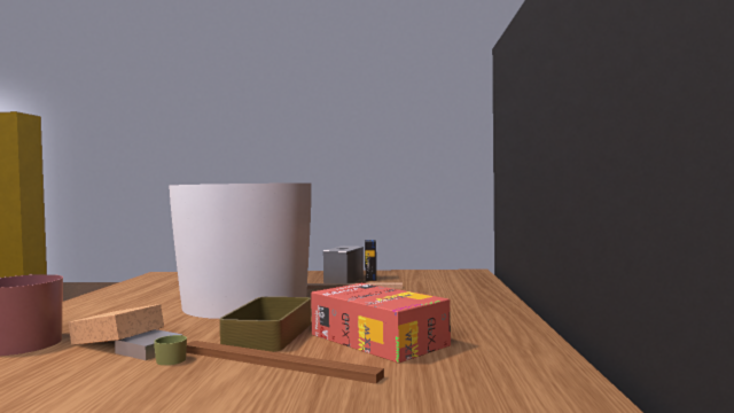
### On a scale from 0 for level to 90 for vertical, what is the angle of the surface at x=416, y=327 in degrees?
90

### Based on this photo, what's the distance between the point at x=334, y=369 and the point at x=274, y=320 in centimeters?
11.0

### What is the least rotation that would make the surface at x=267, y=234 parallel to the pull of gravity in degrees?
4

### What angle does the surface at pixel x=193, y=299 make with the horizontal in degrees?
85

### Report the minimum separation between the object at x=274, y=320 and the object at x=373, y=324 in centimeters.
1.6

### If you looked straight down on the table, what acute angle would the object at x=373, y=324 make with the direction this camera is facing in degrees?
42

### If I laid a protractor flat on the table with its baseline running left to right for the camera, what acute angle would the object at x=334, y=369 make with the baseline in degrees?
26

